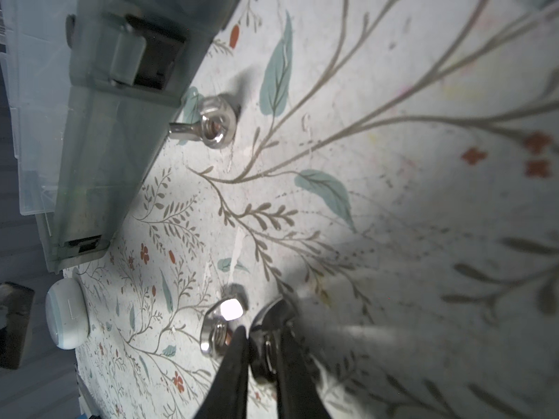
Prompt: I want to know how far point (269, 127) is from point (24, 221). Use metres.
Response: roughly 0.685 m

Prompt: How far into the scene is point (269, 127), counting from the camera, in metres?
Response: Looks like 0.095 m.

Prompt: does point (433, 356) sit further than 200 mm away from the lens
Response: no

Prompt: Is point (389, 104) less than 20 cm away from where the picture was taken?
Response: yes

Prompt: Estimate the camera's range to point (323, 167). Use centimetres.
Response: About 8.3 cm from the camera.

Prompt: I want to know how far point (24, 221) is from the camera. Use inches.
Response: About 19.0 in from the camera.

